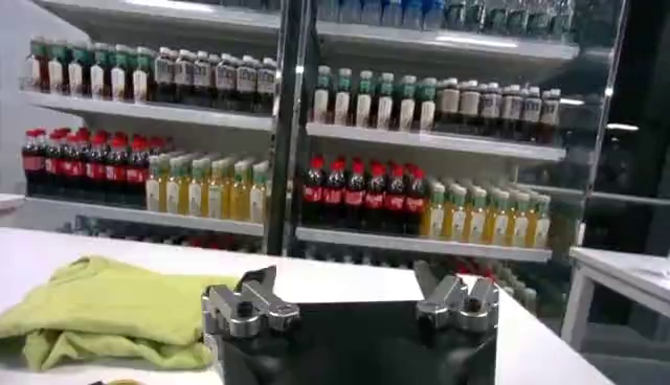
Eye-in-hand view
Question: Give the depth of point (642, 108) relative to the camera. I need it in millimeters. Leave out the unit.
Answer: 1923

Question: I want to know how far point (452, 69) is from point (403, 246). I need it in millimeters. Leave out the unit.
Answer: 759

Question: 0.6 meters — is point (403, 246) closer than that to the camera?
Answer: no

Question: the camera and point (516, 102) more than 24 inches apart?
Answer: yes

